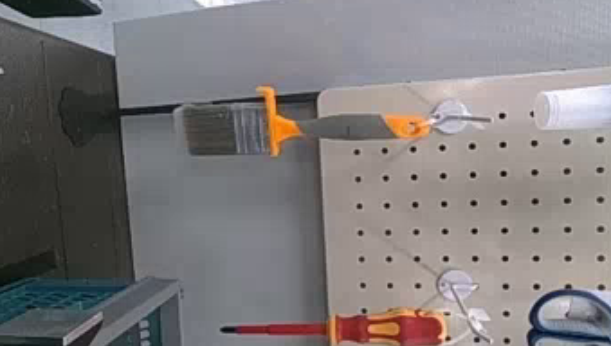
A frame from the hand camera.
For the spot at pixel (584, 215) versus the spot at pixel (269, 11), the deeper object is the spot at pixel (269, 11).
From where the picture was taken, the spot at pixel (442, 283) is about 16.3 inches away.
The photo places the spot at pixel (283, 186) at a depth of 18.2 inches.
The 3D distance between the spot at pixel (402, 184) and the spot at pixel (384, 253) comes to 3.0 inches.
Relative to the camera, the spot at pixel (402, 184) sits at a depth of 16.2 inches.
